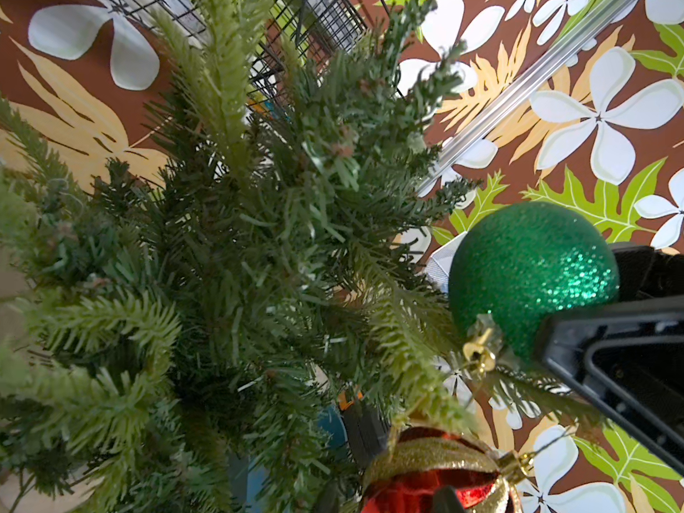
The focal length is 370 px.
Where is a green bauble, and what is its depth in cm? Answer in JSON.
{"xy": [534, 264], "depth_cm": 11.4}
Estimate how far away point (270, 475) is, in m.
0.155
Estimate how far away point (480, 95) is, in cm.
76.2
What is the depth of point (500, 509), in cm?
14.6
